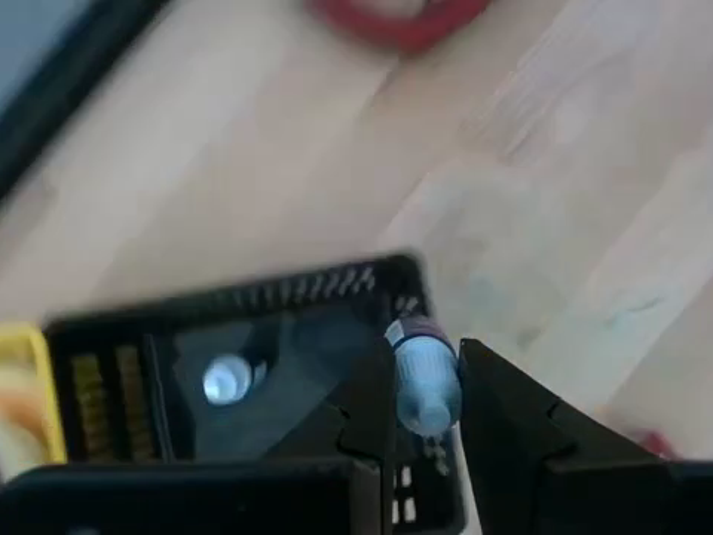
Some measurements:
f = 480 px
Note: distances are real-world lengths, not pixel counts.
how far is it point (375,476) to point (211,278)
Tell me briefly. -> Straight-line distance, point (375,476) to point (211,278): 215 mm.
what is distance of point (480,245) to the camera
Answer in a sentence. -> In this image, the depth of point (480,245) is roughly 243 mm.
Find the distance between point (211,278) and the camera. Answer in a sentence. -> From where the picture was taken, point (211,278) is about 255 mm away.
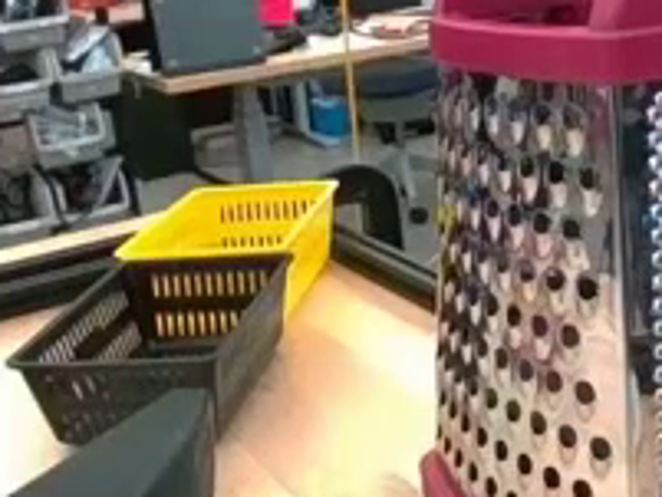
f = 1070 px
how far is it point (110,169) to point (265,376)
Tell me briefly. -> Straight-line distance, point (110,169) to point (265,376): 1792 mm.
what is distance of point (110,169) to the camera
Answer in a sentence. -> In this image, the depth of point (110,169) is roughly 2312 mm.
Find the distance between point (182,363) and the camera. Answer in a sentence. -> From where the picture was taken, point (182,363) is about 491 mm away.
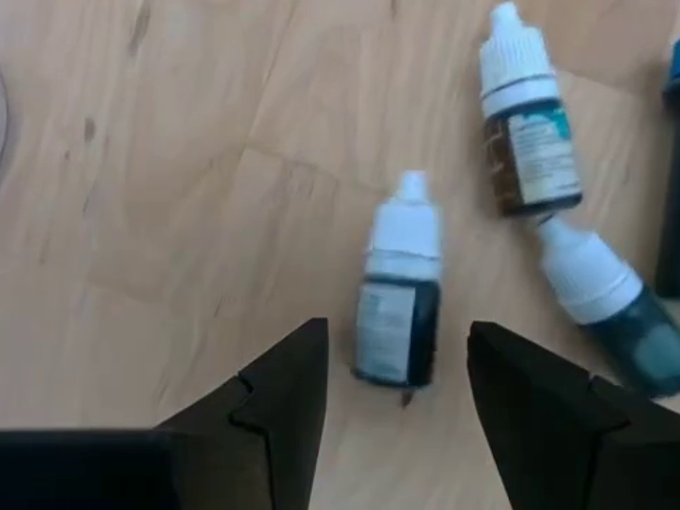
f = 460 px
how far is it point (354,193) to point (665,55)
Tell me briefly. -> Straight-line distance, point (354,193) to point (665,55): 87 mm.
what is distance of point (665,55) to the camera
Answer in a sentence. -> In this image, the depth of point (665,55) is roughly 113 mm.
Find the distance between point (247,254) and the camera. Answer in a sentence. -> From where the picture was taken, point (247,254) is about 107 mm away.
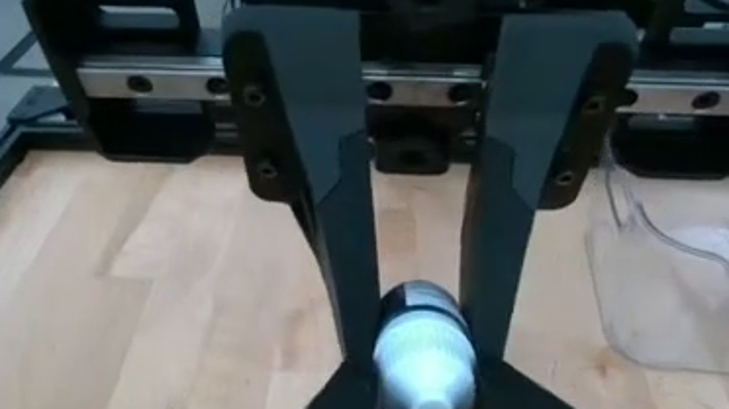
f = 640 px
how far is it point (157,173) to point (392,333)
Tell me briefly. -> Straight-line distance, point (157,173) to point (392,333): 485 mm.
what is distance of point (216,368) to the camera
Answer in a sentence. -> In this image, the depth of point (216,368) is roughly 388 mm.
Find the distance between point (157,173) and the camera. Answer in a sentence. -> From where the picture was taken, point (157,173) is about 549 mm away.
